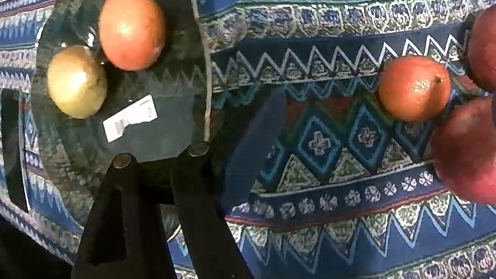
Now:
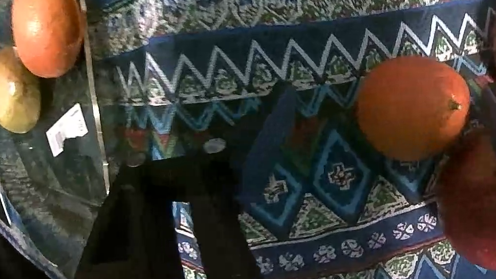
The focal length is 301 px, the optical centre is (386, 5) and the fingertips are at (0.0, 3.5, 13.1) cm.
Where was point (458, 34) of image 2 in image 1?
[444, 47]
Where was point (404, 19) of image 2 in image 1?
[408, 37]
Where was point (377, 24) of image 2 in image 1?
[390, 39]
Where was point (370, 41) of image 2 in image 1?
[386, 50]
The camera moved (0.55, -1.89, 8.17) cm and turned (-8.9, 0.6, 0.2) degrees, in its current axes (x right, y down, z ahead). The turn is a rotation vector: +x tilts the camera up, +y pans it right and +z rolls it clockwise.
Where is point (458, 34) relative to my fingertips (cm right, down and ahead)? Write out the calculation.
In image 1: (444, 47)
Lens distortion: small
Without the rotation = (444, 47) rotated by (8.9, -0.6, -0.2) degrees = (440, 0)
Disparity in y = 0 − 34 = -34 px
Pixels from centre = 0 − 5 = -5 px
Depth = (focal length × move down − pixels from centre × move ahead) / disparity = (301 × (-1.89) − (-5) × 8.17) / (-34) = (-568.89 − (-40.85)) / (-34) = -528.04 / (-34) = 15.5 cm
Right of the camera = (x − centre x) × depth / focal length = (458 − 386) × 15.5 / 301 = 3.7 cm
Down from the camera = (y − centre y) × depth / focal length = (34 − 5) × 15.5 / 301 = 1.5 cm
From the fingertips = (right, down, depth) − fingertips = (3.7, 1.5, 15.5) − (0.0, 3.5, 13.1) = (3.7, -2.0, 2.4) cm
Would closing now pinch that exact spot? no
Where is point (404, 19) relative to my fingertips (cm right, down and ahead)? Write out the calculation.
In image 1: (408, 37)
Lens distortion: small
Without the rotation = (408, 37) rotated by (8.9, -0.6, -0.2) degrees = (405, -10)
Disparity in y = -10 − 19 = -29 px
Pixels from centre = -10 − 5 = -15 px
Depth = (focal length × move down − pixels from centre × move ahead) / disparity = (301 × (-1.89) − (-15) × 8.17) / (-29) = (-568.89 − (-122.55)) / (-29) = -446.34 / (-29) = 15.4 cm
Right of the camera = (x − centre x) × depth / focal length = (404 − 386) × 15.4 / 301 = 0.9 cm
Down from the camera = (y − centre y) × depth / focal length = (19 − 5) × 15.4 / 301 = 0.7 cm
From the fingertips = (right, down, depth) − fingertips = (0.9, 0.7, 15.4) − (0.0, 3.5, 13.1) = (0.9, -2.8, 2.3) cm
Would closing now pinch that exact spot? no
